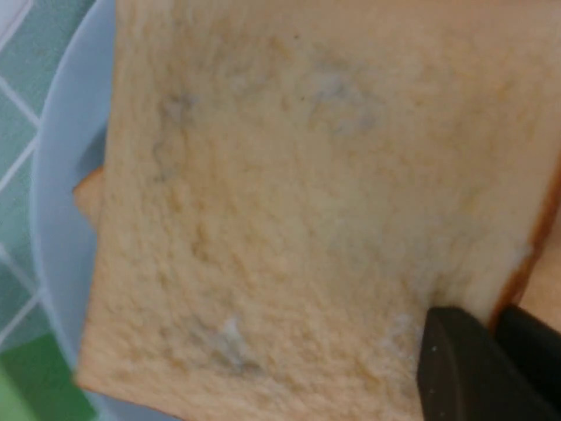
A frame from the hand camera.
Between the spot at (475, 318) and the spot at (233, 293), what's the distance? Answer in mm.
Approximately 56 mm.

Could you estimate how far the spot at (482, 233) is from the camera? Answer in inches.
About 4.5 in from the camera.

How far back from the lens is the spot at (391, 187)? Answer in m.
Looks like 0.121 m.

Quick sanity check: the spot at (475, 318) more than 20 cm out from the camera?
No.

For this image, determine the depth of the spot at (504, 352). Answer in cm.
10.2 cm or so.

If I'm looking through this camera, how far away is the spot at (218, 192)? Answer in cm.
13.0 cm or so.

